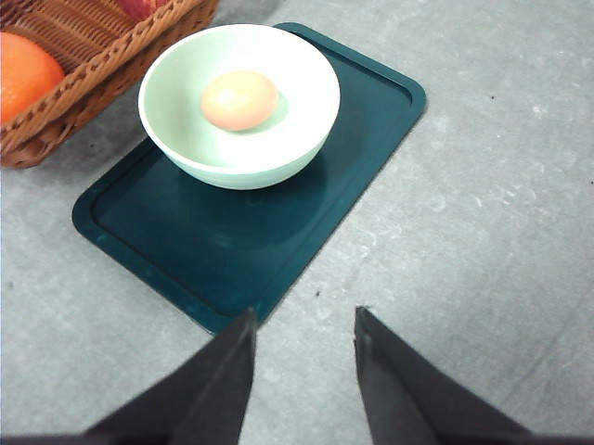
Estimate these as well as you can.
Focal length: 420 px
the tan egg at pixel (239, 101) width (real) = 59 mm.
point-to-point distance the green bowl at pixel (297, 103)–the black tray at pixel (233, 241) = 118 mm.
